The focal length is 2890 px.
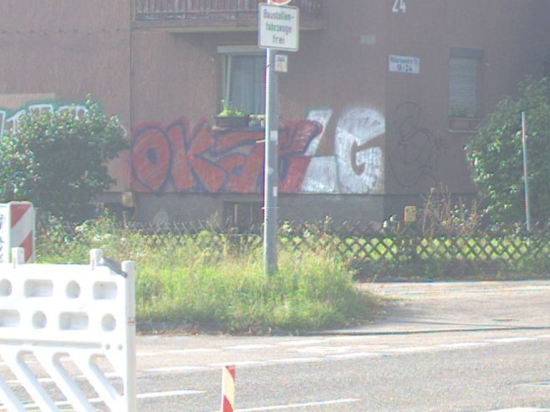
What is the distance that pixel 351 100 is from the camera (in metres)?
48.8

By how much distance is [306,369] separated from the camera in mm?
22170

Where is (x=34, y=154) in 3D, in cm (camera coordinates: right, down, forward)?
(-379, -80, 4603)

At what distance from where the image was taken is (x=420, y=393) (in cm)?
1983

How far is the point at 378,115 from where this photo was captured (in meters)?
48.4

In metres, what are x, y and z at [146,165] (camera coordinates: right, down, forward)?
(-2.25, -0.70, 51.18)

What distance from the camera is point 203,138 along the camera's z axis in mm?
50499

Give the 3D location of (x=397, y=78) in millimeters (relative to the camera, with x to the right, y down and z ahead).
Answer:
(2034, -2125, 48257)

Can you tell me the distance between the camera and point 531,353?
24241 millimetres

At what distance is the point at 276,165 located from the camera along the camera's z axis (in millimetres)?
49656

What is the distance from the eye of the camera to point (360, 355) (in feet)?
79.7

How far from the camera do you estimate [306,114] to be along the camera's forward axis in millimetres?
49283
